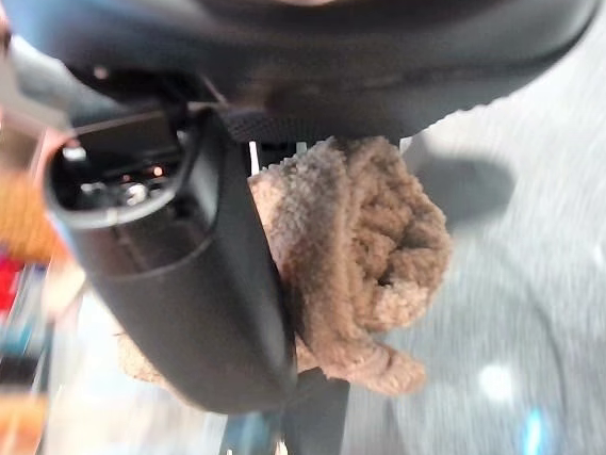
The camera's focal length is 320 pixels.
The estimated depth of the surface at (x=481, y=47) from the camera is 54 millimeters.
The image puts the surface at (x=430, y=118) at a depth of 79 millimeters.
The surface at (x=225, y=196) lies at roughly 67 millimeters from the camera.
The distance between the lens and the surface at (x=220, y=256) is 67 millimeters.
